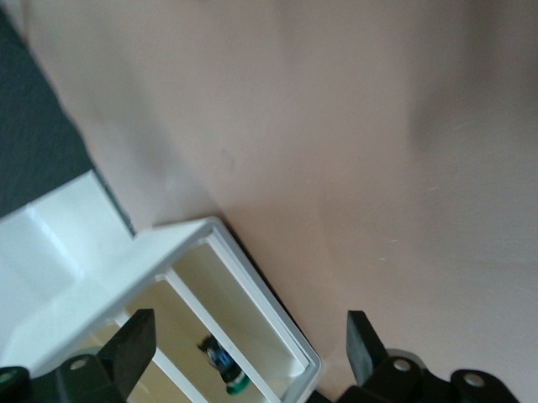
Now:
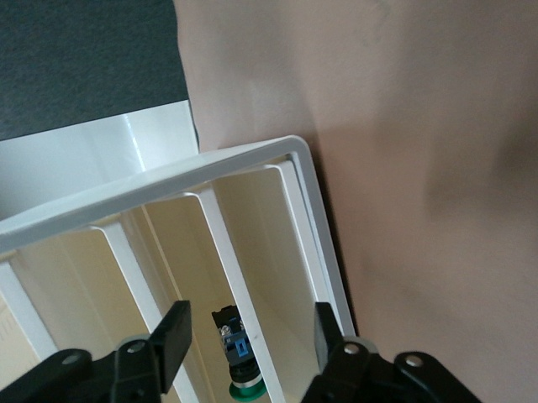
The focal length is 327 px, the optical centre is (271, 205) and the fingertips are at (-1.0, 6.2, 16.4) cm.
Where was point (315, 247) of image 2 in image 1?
[251, 284]
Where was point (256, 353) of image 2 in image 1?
[235, 358]
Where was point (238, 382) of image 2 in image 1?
[229, 382]
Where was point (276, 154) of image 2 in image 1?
[203, 232]
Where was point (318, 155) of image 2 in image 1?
[229, 224]
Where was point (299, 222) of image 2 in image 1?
[234, 270]
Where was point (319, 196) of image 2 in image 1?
[240, 251]
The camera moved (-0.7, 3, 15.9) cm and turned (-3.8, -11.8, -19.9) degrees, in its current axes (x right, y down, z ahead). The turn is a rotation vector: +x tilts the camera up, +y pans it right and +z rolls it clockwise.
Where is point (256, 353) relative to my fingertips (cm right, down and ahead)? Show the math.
Match in image 1: (235, 358)
Lens distortion: small
Corrected for the turn = (235, 358) rotated by (3.8, 11.8, 19.9) degrees = (257, 321)
Shift in y = 321 - 353 = -32 px
Pixels from centre = 321 - 205 = 116 px
Depth = (focal length × move down - pixels from centre × move ahead) / shift = (327 × 3 - 116 × 15.9) / (-32) = (981 - 1844.4) / (-32) = -863.4 / (-32) = 27.0 cm
Right of the camera = (x - centre x) × depth / focal length = (256 - 271) × 27.0 / 327 = -1.2 cm
Down from the camera = (y - centre y) × depth / focal length = (353 - 205) × 27.0 / 327 = 12.2 cm
Offset = (right, down, depth) - fingertips = (-1.2, 12.2, 27.0) - (-1.0, 6.2, 16.4) = (-0.2, 6.0, 10.6) cm
Is that point where the fingertips would close? no
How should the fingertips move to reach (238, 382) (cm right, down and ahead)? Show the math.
Match in image 1: (229, 382)
Lens distortion: small
Corrected for the turn = (229, 382) rotated by (3.8, 11.8, 19.9) degrees = (244, 340)
Shift in y = 340 - 382 = -42 px
Pixels from centre = 340 - 205 = 135 px
Depth = (focal length × move down - pixels from centre × move ahead) / shift = (327 × 3 - 135 × 15.9) / (-42) = (981 - 2146.5) / (-42) = -1165.5 / (-42) = 27.8 cm
Right of the camera ≈ -2.9 cm
Down from the camera ≈ 15.2 cm
Offset = (right, down, depth) - fingertips = (-2.9, 15.2, 27.8) - (-1.0, 6.2, 16.4) = (-1.9, 9.0, 11.4) cm
Is that point where the fingertips would close? no
